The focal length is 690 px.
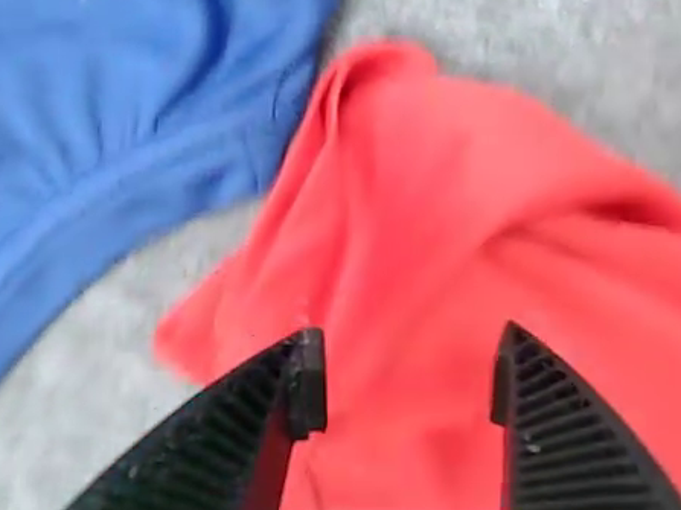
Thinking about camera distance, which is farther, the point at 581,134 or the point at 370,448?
the point at 370,448

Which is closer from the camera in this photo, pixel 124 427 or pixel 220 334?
pixel 220 334

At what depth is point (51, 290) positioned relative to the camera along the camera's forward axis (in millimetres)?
193

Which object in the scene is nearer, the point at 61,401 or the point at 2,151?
the point at 2,151

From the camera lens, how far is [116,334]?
199 millimetres

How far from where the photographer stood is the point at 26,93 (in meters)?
0.172

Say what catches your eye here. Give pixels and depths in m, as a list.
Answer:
- blue shirt (73,57): 0.168 m

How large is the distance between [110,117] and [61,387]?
0.274 ft

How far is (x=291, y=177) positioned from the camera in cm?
17.0

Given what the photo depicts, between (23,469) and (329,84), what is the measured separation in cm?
15.3

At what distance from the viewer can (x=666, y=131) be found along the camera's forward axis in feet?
0.570

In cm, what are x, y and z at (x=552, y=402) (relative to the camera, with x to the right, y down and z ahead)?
(3.1, 2.2, 10.3)

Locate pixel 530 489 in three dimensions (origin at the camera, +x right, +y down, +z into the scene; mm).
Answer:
(24, 29, 87)

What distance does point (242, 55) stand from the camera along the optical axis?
16.2 cm

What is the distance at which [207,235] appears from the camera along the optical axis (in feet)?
0.613

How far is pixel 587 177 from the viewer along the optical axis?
0.515ft

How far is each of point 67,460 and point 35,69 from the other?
118 millimetres

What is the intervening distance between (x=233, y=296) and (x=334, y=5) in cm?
7.7
